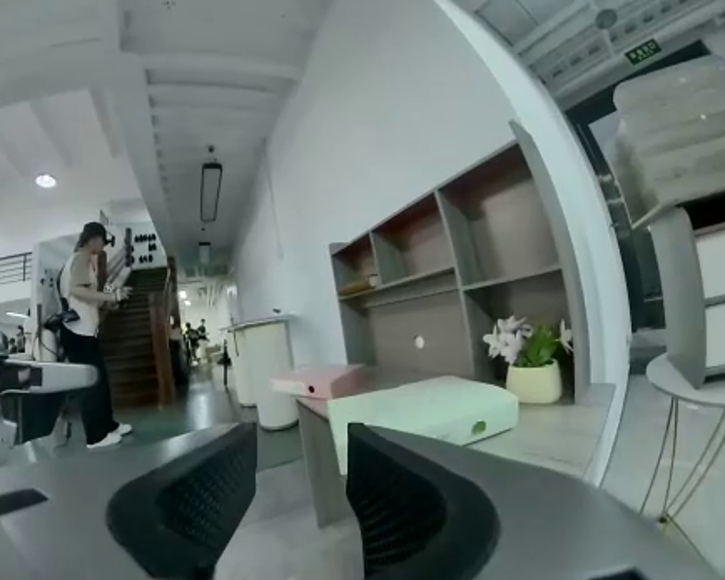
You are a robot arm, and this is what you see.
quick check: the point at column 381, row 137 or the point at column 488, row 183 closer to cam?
The point at column 488, row 183.
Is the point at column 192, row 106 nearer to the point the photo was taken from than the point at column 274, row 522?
No.
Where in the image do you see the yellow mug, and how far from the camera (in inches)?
No yellow mug visible.
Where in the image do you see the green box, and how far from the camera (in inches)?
column 425, row 412, 16.2 inches
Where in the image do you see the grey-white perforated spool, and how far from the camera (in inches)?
No grey-white perforated spool visible.
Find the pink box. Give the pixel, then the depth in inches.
column 321, row 378, 31.2 inches
